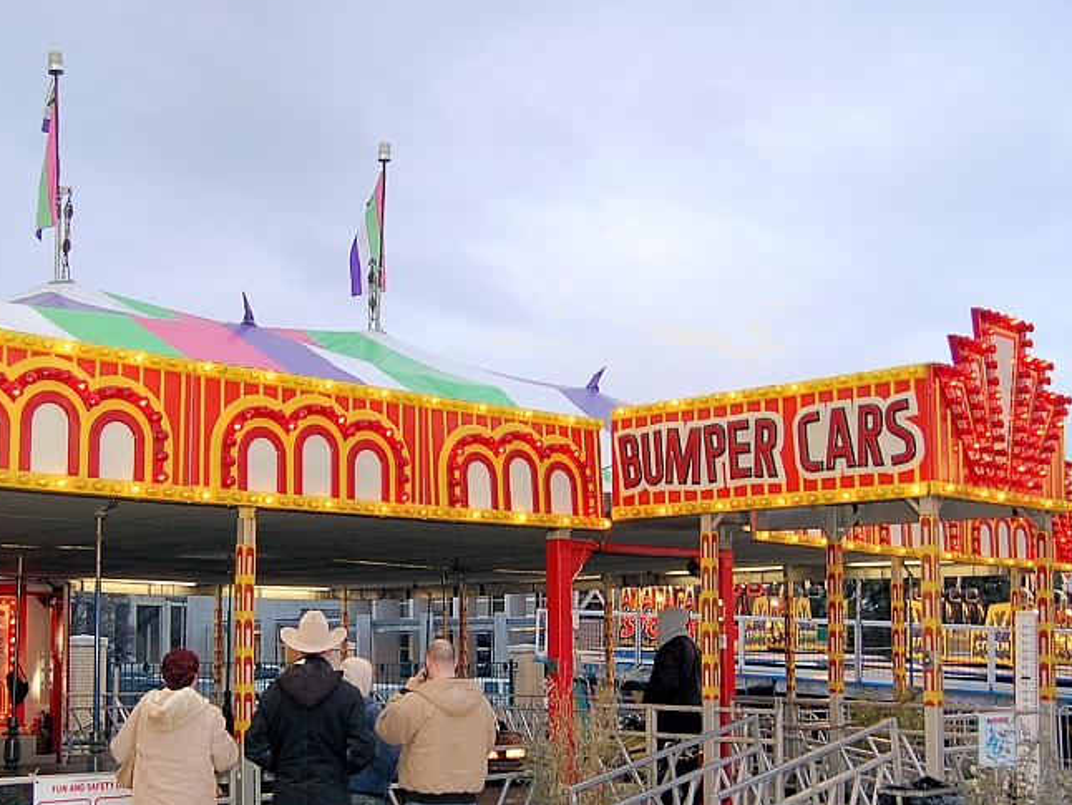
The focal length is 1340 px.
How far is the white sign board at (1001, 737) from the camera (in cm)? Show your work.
Endpoints: (998, 712), (998, 768)
True span ≈ 38.8 cm
Span in pixels = 768 - 712 = 56 px
Depth = focal length · true span / span in pixels = 1340 · 38.8 / 56 = 928.4 cm
